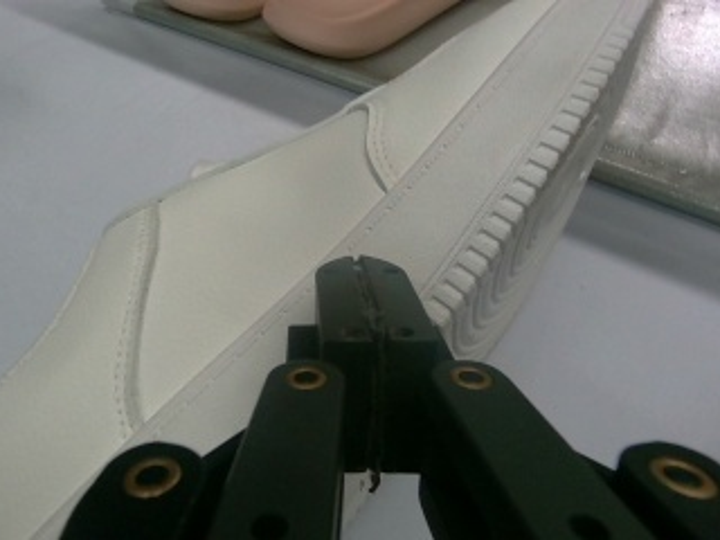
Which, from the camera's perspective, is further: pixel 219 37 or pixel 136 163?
pixel 219 37

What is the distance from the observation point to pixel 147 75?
308 mm

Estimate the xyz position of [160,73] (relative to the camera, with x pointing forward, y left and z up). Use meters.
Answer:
(0.310, 0.131, 0.130)

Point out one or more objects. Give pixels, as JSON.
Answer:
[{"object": "white sneaker", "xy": [289, 271]}]

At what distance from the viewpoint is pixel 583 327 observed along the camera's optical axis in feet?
0.69

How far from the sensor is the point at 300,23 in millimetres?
295

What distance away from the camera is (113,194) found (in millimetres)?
250

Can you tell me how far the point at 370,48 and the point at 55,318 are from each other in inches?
9.24

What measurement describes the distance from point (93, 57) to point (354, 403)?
1.134 ft

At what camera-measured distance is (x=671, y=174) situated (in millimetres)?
258

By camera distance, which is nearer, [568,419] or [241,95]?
[568,419]

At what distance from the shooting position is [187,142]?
272 mm

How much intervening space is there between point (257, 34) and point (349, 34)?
0.233ft

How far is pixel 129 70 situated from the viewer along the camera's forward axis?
12.24 inches

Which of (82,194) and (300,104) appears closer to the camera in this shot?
(82,194)

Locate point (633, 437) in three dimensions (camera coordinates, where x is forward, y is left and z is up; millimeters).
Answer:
(187, -99, -61)

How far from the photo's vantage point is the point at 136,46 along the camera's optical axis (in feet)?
1.07
